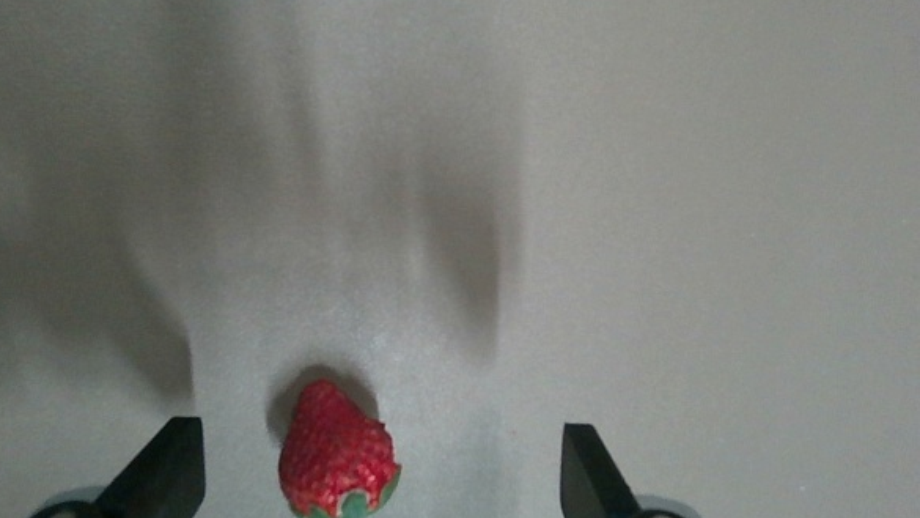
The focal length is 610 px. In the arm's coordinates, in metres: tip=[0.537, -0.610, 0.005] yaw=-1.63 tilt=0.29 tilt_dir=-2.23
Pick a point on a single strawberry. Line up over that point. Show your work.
Single strawberry: at (335, 462)
Spot straight below the gripper: (383, 459)
Gap right in the picture ≈ -0.013 m
Gap up in the picture ≈ 0.007 m
Picture right, in the arm's axes = (cos(yaw), sin(yaw)) = (cos(-1.63), sin(-1.63)) = (-0.059, -0.998)
Picture up, in the arm's axes = (-sin(yaw), cos(yaw)) = (0.998, -0.059)
Move = gap right × picture right + gap up × picture up = -0.013 × (-0.059, -0.998) + 0.007 × (0.998, -0.059) = (0.008, 0.013) m
Target = tip + move = (0.537, -0.610) + (0.008, 0.013) = (0.545, -0.597) m
Length of the move = √(0.008² + 0.013²) = 0.015 m
Lined up already (within 0.02 m)? 0.015 < 0.02, so yes
